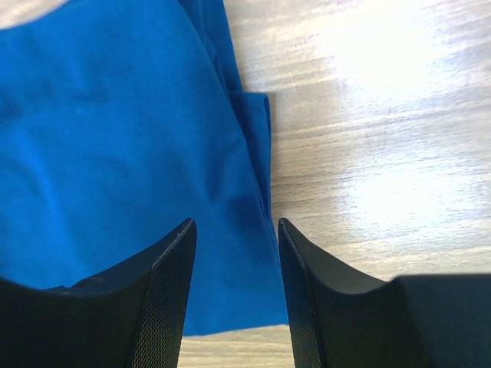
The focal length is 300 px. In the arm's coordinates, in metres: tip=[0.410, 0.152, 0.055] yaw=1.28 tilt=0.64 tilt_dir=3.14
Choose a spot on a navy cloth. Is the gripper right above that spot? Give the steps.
Navy cloth: pixel (133, 133)
Going straight down, the gripper lands at: (244, 211)
Offset right in the image: about -0.061 m
Offset up in the image: about 0.043 m
Image right, in the arm's axes = (cos(yaw), sin(yaw)) = (cos(1.28), sin(1.28)) = (0.287, 0.958)
Image up, in the arm's axes = (-sin(yaw), cos(yaw)) = (-0.958, 0.287)
Move = offset right * image right + offset up * image up = -0.061 * (0.287, 0.958) + 0.043 * (-0.958, 0.287) = (-0.059, -0.046) m
New position = tip + move = (0.410, 0.152) + (-0.059, -0.046) = (0.351, 0.106) m
Length of the move = sqrt((-0.059)^2 + (-0.046)^2) = 0.075 m
Lined up (within 0.02 m)? 0.075 >= 0.02, so no
